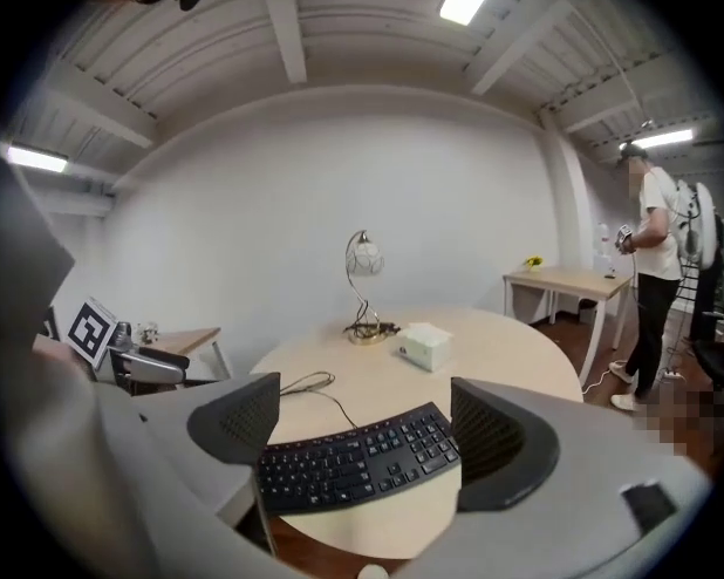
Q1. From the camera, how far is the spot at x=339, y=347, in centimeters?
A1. About 65.3 cm.

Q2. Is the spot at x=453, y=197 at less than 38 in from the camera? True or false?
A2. False

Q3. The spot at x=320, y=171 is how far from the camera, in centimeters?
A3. 127.2 cm or so.

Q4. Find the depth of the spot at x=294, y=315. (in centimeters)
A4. The depth is 145.2 cm.

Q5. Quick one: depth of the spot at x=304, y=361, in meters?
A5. It's roughly 0.574 m from the lens.

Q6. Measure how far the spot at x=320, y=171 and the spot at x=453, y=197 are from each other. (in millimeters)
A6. ~1206 mm

